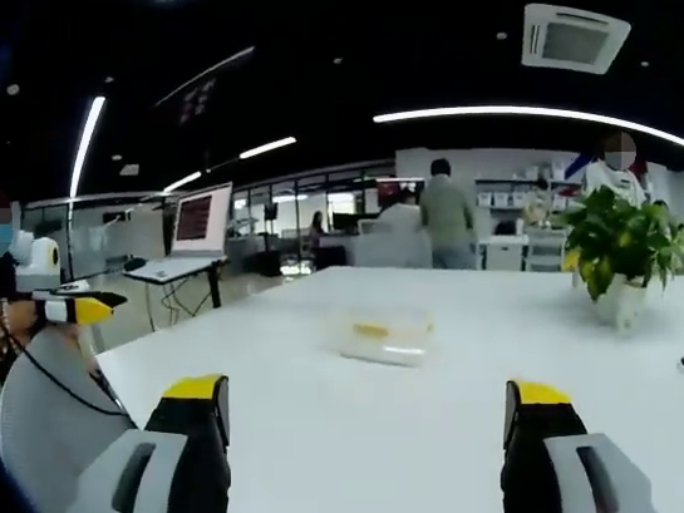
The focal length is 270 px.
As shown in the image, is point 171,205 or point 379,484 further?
point 171,205

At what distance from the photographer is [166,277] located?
0.603 m

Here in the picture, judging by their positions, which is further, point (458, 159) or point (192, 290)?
point (458, 159)

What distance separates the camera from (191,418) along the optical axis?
0.222 feet

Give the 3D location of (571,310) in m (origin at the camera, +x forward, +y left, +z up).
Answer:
(0.495, -0.601, -0.138)

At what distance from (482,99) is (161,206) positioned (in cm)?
684.6

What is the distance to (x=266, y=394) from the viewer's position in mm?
340

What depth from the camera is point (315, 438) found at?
0.252m

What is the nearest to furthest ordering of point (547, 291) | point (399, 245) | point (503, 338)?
point (503, 338) → point (547, 291) → point (399, 245)

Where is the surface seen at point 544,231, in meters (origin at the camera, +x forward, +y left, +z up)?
(2.501, -2.396, 0.325)

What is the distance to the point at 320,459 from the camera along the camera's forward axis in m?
0.217

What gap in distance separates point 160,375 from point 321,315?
1.393 ft

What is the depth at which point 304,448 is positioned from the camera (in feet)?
0.770

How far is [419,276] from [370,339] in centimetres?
69.7

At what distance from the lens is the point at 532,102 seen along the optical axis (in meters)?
2.892

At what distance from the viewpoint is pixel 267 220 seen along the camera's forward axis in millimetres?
5741

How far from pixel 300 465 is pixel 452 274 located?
1.006 m

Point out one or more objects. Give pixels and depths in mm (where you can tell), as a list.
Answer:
- container (384,335): 405 mm
- potted plant (621,261)
